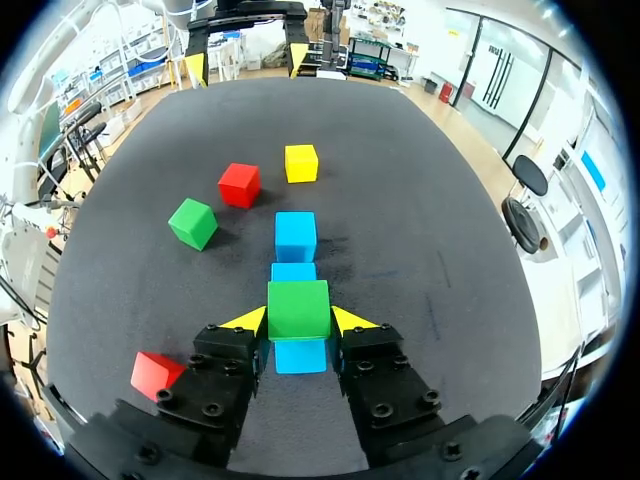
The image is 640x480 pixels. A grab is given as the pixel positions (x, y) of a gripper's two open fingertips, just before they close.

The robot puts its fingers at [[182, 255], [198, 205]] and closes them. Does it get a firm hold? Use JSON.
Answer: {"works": true}

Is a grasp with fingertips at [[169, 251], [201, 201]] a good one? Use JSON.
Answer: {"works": true}

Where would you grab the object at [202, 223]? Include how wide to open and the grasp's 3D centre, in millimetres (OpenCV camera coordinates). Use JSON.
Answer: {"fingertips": [[179, 250], [215, 208]], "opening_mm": 54, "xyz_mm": [-100, -3, 176]}

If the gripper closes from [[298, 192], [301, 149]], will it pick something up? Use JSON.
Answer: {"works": true}

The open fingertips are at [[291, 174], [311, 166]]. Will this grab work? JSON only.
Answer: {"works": false, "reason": "too_narrow"}

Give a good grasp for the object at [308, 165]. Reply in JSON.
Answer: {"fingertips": [[276, 170], [323, 167]]}

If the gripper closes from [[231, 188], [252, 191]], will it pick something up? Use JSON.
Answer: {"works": false, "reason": "too_narrow"}

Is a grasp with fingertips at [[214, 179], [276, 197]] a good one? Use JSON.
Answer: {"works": true}

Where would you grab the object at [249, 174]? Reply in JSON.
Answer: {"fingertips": [[213, 182], [274, 198]]}

